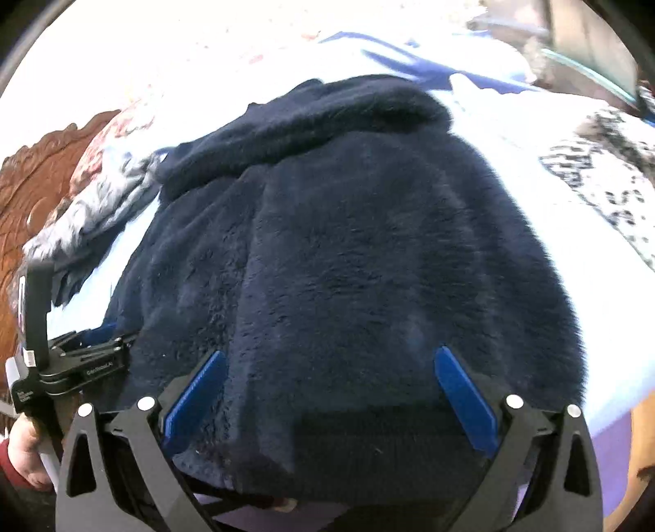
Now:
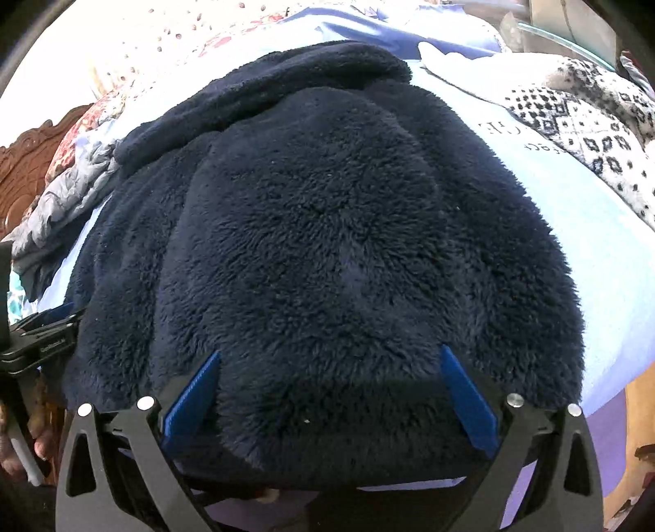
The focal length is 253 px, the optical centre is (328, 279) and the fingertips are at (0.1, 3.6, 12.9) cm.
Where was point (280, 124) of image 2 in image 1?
[332, 168]
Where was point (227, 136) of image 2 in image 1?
[281, 175]
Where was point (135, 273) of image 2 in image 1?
[205, 313]
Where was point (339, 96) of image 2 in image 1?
[387, 143]
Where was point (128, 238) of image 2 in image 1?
[187, 272]
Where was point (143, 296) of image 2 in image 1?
[216, 337]
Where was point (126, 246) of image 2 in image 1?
[184, 280]
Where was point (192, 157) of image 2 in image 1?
[248, 193]
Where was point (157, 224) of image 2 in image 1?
[222, 263]
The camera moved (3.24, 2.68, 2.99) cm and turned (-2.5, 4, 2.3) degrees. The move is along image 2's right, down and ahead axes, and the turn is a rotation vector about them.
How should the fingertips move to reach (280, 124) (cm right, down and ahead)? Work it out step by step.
Match in image 1: (332, 168)
Lens distortion: too large to triangulate
Depth by eye ≈ 18.1 cm
Right of the camera ≈ -4.1 cm
Down from the camera ≈ -13.1 cm
From the fingertips = (right, down, depth) - fingertips = (-4.1, -13.1, 18.1) - (0.1, 3.6, 12.9) = (-4.2, -16.7, 5.2) cm
Between the fingers? no
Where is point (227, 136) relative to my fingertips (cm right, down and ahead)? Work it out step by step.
Match in image 1: (281, 175)
Lens distortion: too large to triangulate
Depth by eye ≈ 21.4 cm
Right of the camera ≈ -10.4 cm
Down from the camera ≈ -14.8 cm
From the fingertips = (right, down, depth) - fingertips = (-10.4, -14.8, 21.4) - (0.1, 3.6, 12.9) = (-10.5, -18.4, 8.5) cm
Between the fingers? no
